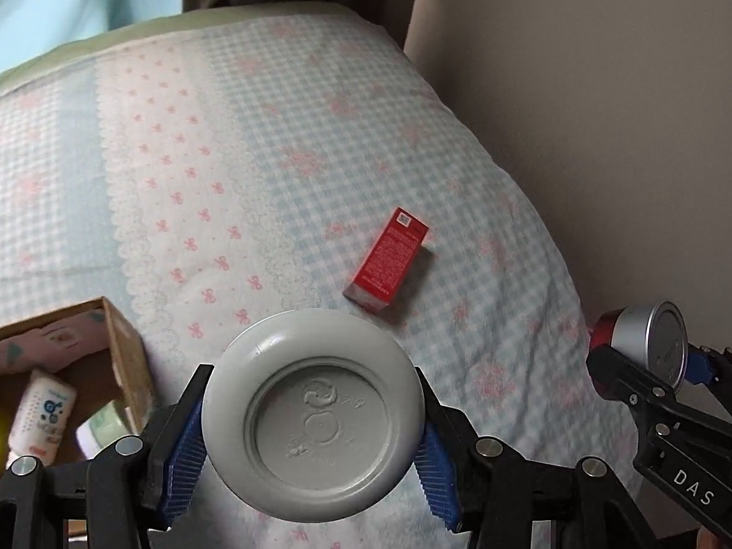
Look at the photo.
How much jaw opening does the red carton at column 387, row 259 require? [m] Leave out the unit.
0.044

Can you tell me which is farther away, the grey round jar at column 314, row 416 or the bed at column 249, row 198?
bed

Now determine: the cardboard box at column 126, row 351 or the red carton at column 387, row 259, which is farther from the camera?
red carton

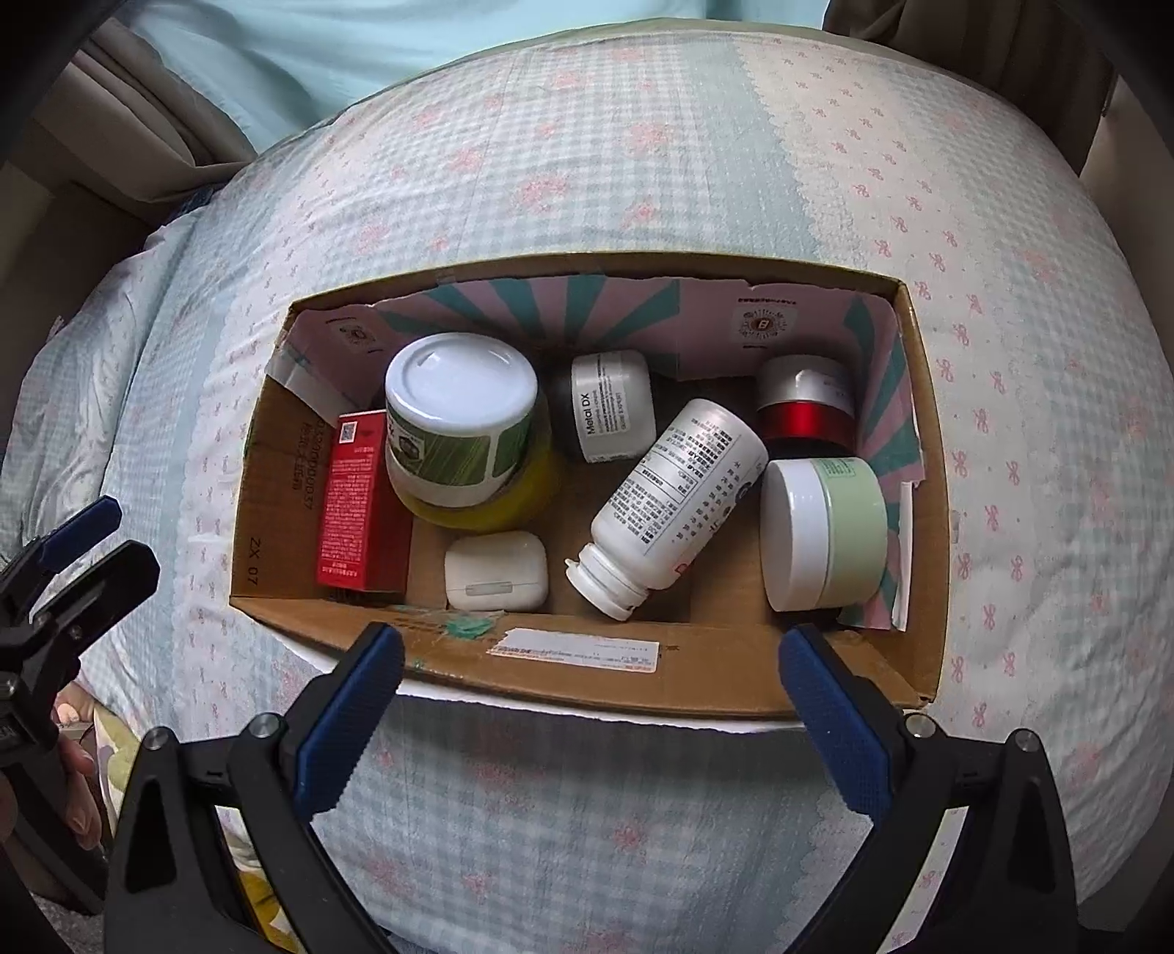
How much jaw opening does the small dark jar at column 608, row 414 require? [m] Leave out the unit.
0.048

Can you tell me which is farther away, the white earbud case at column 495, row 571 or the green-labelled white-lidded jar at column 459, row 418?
white earbud case

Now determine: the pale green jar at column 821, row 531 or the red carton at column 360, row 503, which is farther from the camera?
red carton

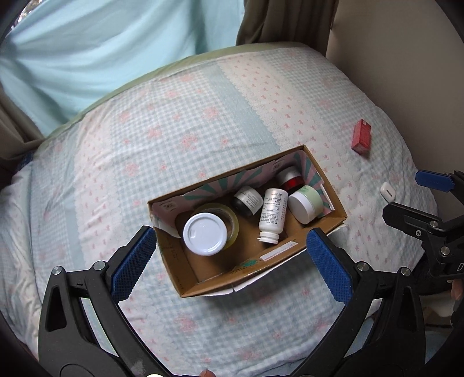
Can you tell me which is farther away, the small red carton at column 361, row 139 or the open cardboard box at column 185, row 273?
small red carton

